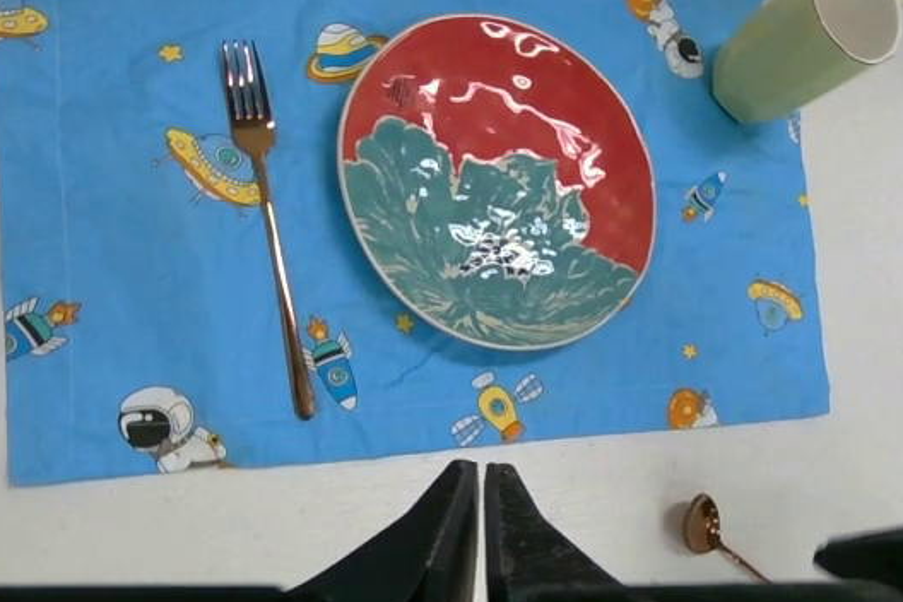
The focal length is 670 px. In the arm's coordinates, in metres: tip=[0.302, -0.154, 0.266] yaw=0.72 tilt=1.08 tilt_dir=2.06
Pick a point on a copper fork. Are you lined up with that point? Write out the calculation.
Copper fork: pixel (243, 76)
Going straight down, the gripper lands at: (323, 490)
Offset right in the image ~ -0.054 m
Offset up in the image ~ 0.233 m
Image right, in the arm's axes = (cos(yaw), sin(yaw)) = (cos(0.72), sin(0.72)) = (0.752, 0.659)
Image up, in the arm's axes = (-sin(yaw), cos(yaw)) = (-0.659, 0.752)
Move = offset right * image right + offset up * image up = -0.054 * (0.752, 0.659) + 0.233 * (-0.659, 0.752) = (-0.194, 0.140) m
Target = tip + move = (0.302, -0.154) + (-0.194, 0.140) = (0.108, -0.014) m
Length of the move = sqrt((-0.194)**2 + 0.140**2) = 0.239 m
Lined up (within 0.02 m)? 0.239 >= 0.02, so no
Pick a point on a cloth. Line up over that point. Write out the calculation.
Cloth: pixel (147, 363)
Going straight down, the gripper lands at: (323, 490)
Offset right in the image ~ -0.093 m
Offset up in the image ~ 0.067 m
Image right, in the arm's axes = (cos(yaw), sin(yaw)) = (cos(0.72), sin(0.72)) = (0.752, 0.659)
Image up, in the arm's axes = (-sin(yaw), cos(yaw)) = (-0.659, 0.752)
Move = offset right * image right + offset up * image up = -0.093 * (0.752, 0.659) + 0.067 * (-0.659, 0.752) = (-0.114, -0.011) m
Target = tip + move = (0.302, -0.154) + (-0.114, -0.011) = (0.188, -0.165) m
Length of the move = sqrt((-0.114)**2 + (-0.011)**2) = 0.115 m
Already lined up (within 0.02 m)? 0.115 >= 0.02, so no
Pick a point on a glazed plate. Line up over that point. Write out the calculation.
Glazed plate: pixel (496, 183)
Going straight down, the gripper lands at: (323, 490)
Offset right in the image ~ 0.102 m
Offset up in the image ~ 0.195 m
Image right, in the arm's axes = (cos(yaw), sin(yaw)) = (cos(0.72), sin(0.72)) = (0.752, 0.659)
Image up, in the arm's axes = (-sin(yaw), cos(yaw)) = (-0.659, 0.752)
Move = offset right * image right + offset up * image up = 0.102 * (0.752, 0.659) + 0.195 * (-0.659, 0.752) = (-0.052, 0.214) m
Target = tip + move = (0.302, -0.154) + (-0.052, 0.214) = (0.250, 0.060) m
Length of the move = sqrt((-0.052)**2 + 0.214**2) = 0.220 m
Already lined up (within 0.02 m)? 0.220 >= 0.02, so no
